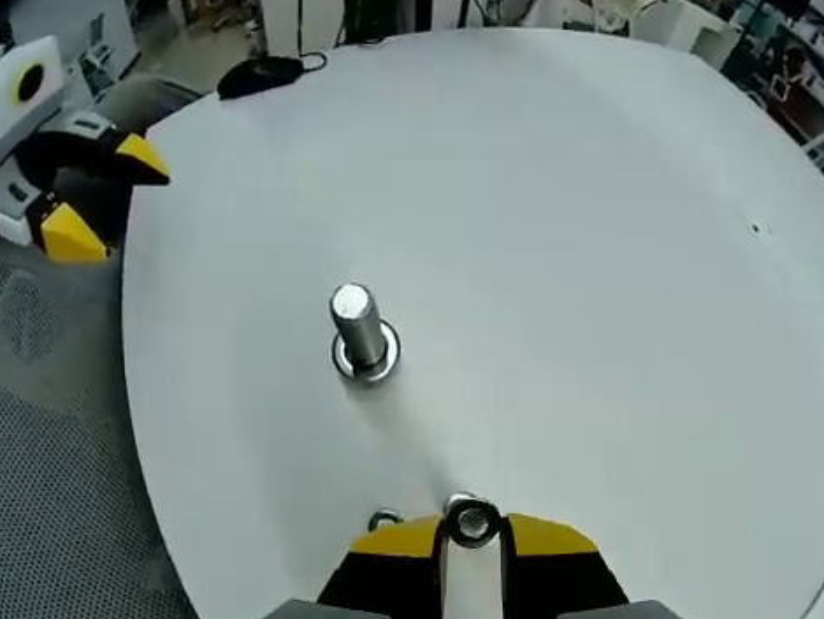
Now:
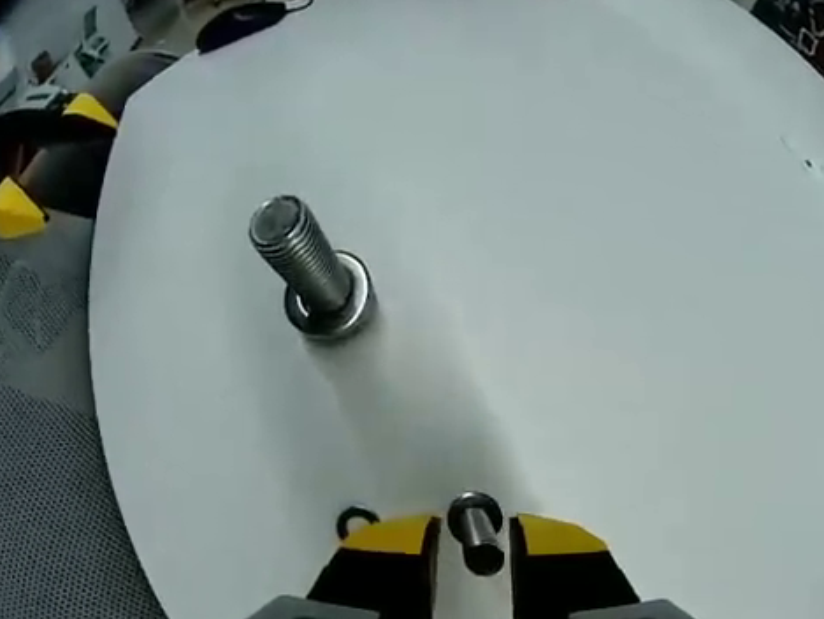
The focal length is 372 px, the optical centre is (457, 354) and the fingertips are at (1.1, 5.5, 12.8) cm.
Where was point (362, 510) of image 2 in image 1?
[387, 514]
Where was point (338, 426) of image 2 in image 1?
[370, 449]
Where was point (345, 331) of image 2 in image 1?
[377, 379]
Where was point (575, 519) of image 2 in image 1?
[566, 521]
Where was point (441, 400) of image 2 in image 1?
[452, 430]
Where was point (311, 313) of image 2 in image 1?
[353, 363]
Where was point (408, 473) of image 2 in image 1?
[426, 486]
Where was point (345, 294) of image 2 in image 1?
[380, 353]
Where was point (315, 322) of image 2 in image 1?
[355, 371]
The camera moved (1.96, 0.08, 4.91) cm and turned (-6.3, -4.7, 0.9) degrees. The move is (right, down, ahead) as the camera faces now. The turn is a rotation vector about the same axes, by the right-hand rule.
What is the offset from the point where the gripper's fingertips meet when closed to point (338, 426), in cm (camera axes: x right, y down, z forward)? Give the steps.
Match in image 1: (370, 449)
Lens distortion: small
Corrected for the turn = (370, 449) rotated by (6.3, 4.7, -0.9) degrees = (404, 406)
Parallax in x = 404 − 338 = 66 px
Pixels from centre = 404 − 457 = -53 px
Depth = (focal length × move right − pixels from centre × move ahead) / parallax = (372 × 1.96 − (-53) × 4.91) / 66 = (729.12 − (-260.23)) / 66 = 989.35 / 66 = 15.0 cm
Right of the camera ≈ -5.0 cm
Down from the camera ≈ 3.1 cm
Offset = (right, down, depth) − fingertips = (-5.0, 3.1, 15.0) − (1.1, 5.5, 12.8) = (-6.1, -2.4, 2.2) cm
Between the fingers? no
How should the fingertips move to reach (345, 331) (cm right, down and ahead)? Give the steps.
Match in image 1: (377, 379)
Lens distortion: small
Corrected for the turn = (377, 379) rotated by (6.3, 4.7, -0.9) degrees = (409, 339)
Parallax in x = 409 − 345 = 64 px
Pixels from centre = 409 − 457 = -48 px
Depth = (focal length × move right − pixels from centre × move ahead) / parallax = (372 × 1.96 − (-48) × 4.91) / 64 = (729.12 − (-235.68)) / 64 = 964.8 / 64 = 15.1 cm
Right of the camera ≈ -4.7 cm
Down from the camera ≈ -1.0 cm
Offset = (right, down, depth) − fingertips = (-4.7, -1.0, 15.1) − (1.1, 5.5, 12.8) = (-5.8, -6.5, 2.3) cm
Between the fingers? no
